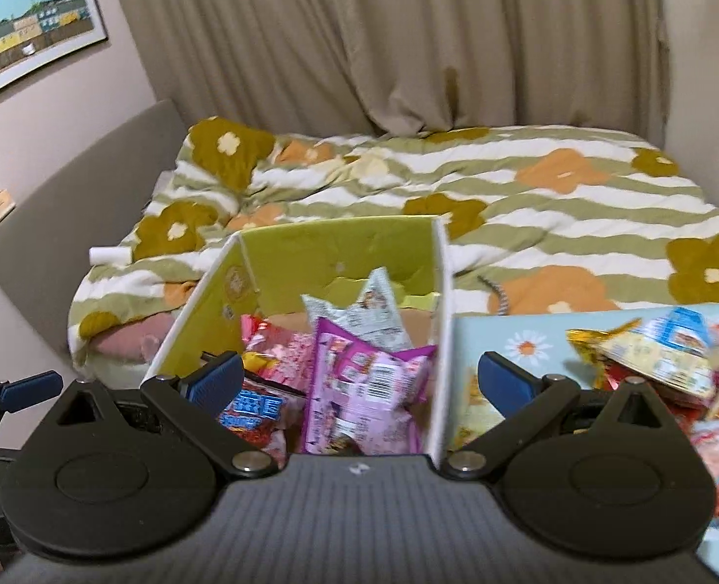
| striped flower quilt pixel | <500, 202> |
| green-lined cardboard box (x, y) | <333, 251> |
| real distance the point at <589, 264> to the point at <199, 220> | 1011 millimetres |
